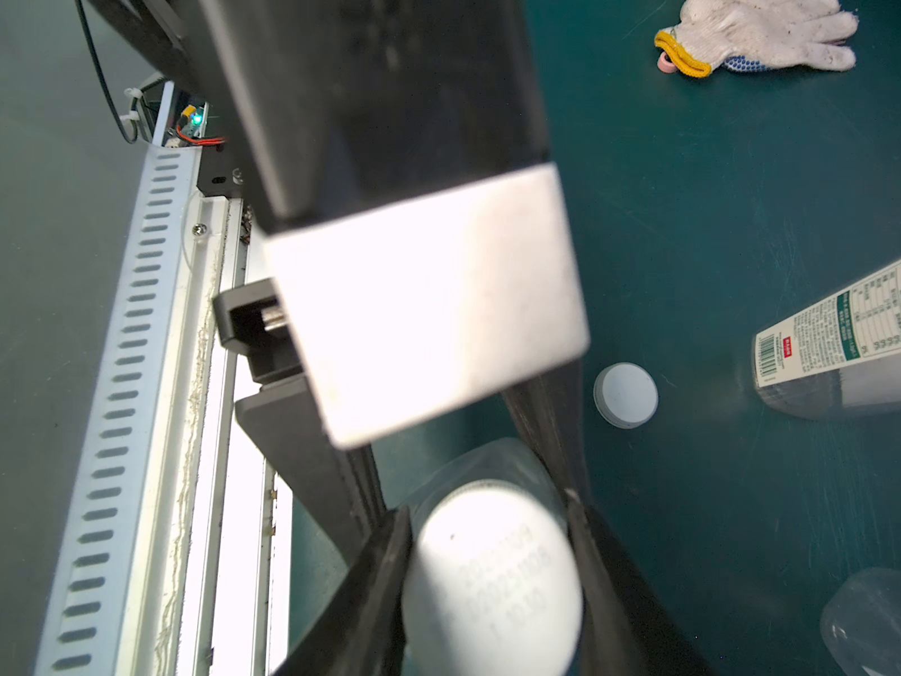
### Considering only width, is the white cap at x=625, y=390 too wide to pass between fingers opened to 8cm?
No

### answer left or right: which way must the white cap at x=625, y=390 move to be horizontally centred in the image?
Left

